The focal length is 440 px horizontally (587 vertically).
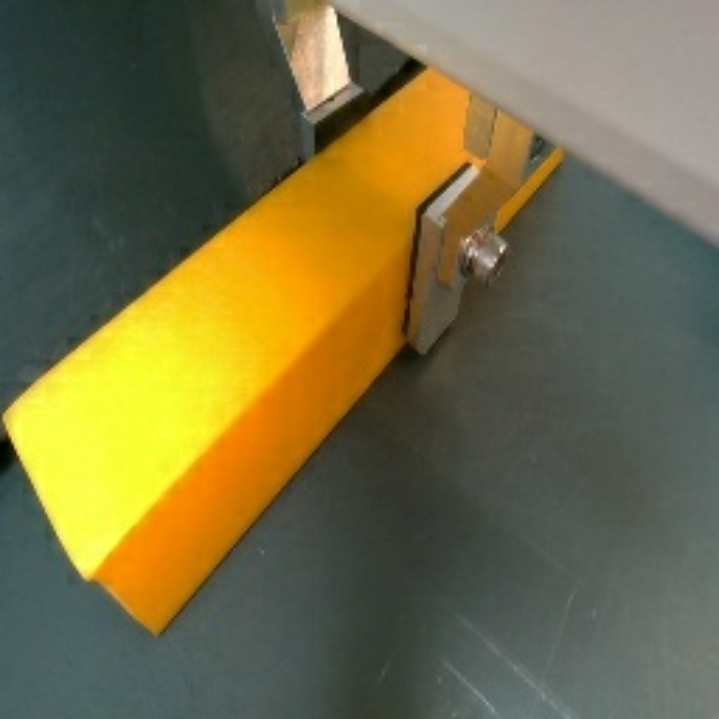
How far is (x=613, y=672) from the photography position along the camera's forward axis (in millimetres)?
98

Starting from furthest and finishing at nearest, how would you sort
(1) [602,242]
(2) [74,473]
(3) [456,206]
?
(1) [602,242]
(3) [456,206]
(2) [74,473]

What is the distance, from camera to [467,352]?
14.2 cm

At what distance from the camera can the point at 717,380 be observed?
13.3 cm

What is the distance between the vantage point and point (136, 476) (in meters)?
0.083

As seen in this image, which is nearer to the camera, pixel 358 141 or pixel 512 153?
pixel 512 153

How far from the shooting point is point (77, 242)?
13.7cm

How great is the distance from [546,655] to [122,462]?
0.098 meters

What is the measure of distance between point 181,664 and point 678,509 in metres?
0.129

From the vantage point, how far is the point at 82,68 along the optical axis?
140 millimetres

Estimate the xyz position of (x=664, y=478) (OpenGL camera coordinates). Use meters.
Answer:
(0.086, -0.024, -0.119)

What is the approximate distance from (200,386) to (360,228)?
50mm

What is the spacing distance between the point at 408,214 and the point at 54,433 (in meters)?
0.089

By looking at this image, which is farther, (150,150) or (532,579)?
(150,150)

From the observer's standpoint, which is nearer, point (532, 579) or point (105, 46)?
point (532, 579)

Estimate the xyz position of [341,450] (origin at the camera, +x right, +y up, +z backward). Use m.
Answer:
(-0.003, -0.019, -0.128)

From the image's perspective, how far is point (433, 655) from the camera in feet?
0.333

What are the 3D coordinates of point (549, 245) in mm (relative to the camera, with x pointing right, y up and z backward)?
(74, 33, -164)

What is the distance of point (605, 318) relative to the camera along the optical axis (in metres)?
0.147

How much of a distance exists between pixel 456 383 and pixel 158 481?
0.291ft

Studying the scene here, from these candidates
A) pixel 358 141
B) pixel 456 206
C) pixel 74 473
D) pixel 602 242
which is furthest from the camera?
pixel 602 242

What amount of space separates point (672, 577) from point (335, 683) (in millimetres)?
84

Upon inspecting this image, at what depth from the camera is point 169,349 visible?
0.096 m
